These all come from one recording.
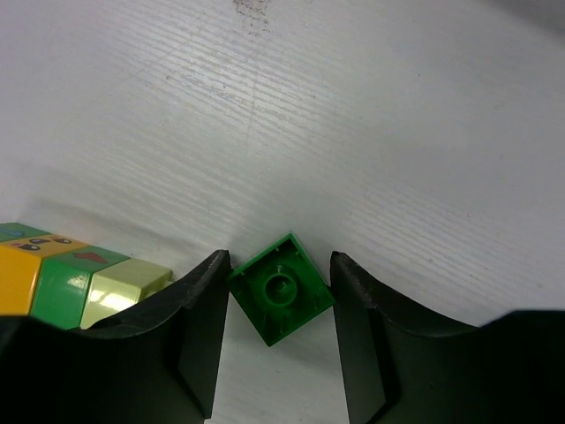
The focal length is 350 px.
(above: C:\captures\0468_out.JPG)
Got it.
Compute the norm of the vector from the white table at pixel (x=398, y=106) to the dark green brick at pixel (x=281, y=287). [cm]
About 9.0 cm.
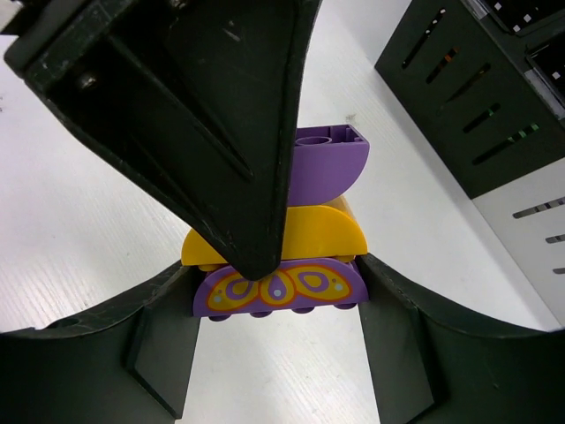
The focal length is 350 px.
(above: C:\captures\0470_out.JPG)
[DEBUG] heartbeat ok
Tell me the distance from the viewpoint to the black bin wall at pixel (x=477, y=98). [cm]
About 30.6 cm.
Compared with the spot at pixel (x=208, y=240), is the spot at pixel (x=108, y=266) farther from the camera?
Yes.
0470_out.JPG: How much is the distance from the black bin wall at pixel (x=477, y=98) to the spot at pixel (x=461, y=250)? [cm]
About 15.1 cm.
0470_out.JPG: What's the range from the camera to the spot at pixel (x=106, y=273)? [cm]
About 30.8 cm.
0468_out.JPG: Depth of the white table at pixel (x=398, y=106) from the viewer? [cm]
About 14.7 cm.
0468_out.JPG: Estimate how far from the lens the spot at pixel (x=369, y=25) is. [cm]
About 14.5 cm.
